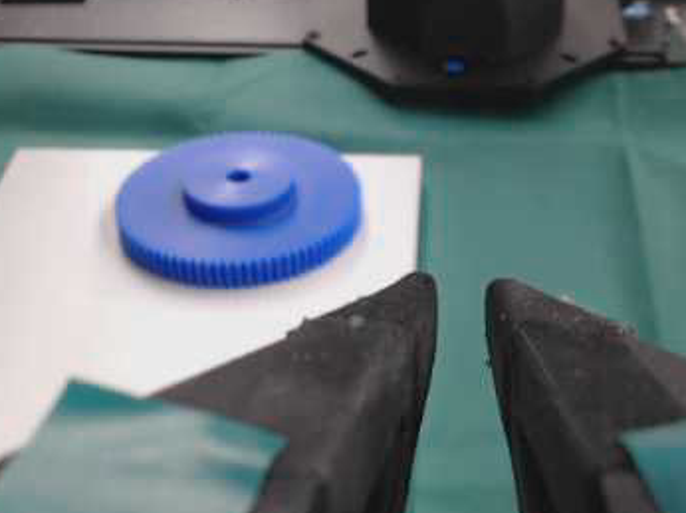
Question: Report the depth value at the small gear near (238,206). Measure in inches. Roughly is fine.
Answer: 24 inches

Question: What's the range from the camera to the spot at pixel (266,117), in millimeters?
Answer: 750 millimeters

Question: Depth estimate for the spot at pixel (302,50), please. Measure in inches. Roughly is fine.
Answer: 32 inches

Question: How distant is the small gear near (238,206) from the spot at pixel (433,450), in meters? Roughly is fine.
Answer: 0.17 meters

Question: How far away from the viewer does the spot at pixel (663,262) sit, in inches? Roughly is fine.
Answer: 25 inches

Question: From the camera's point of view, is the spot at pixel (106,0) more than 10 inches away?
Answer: yep

